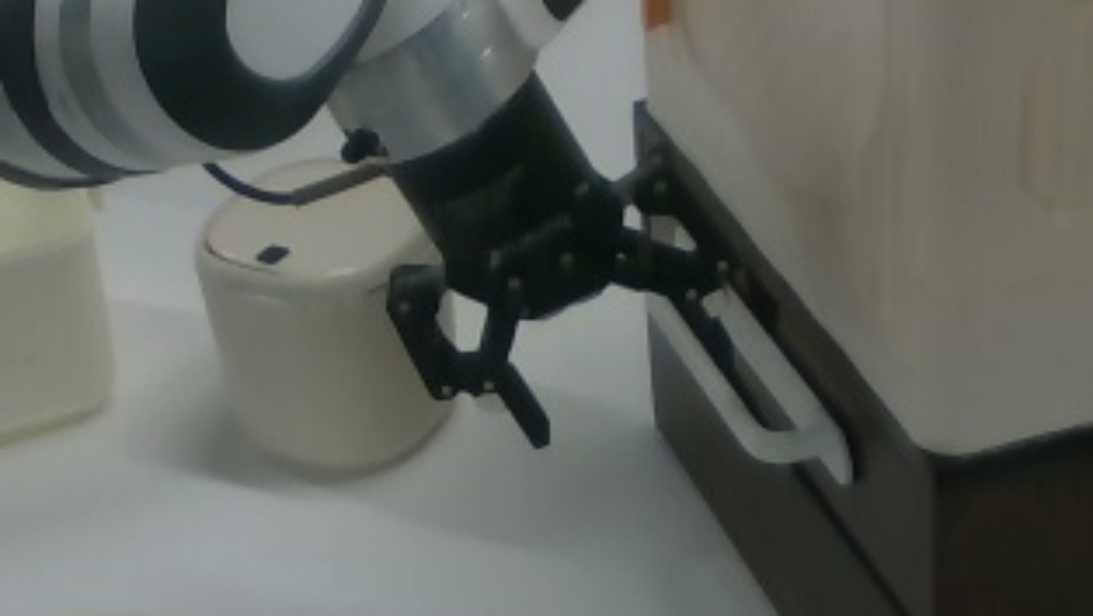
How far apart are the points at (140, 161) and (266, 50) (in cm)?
7.7
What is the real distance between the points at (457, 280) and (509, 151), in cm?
8.0
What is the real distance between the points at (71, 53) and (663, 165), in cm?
25.9
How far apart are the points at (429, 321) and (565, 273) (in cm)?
6.5
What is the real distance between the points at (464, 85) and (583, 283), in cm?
12.1
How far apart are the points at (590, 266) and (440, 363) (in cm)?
8.4
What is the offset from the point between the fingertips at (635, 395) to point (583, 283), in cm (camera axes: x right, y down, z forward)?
-2.8, -4.9, -4.3
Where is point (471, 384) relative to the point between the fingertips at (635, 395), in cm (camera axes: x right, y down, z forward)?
-7.4, -0.5, -0.5
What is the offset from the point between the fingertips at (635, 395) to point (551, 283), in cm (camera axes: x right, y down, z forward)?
-4.1, -4.9, -4.3
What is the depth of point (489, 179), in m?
0.850
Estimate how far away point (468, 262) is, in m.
0.901
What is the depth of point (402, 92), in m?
0.823
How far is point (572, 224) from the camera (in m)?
0.887
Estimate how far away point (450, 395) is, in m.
0.938
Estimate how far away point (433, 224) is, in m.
0.874
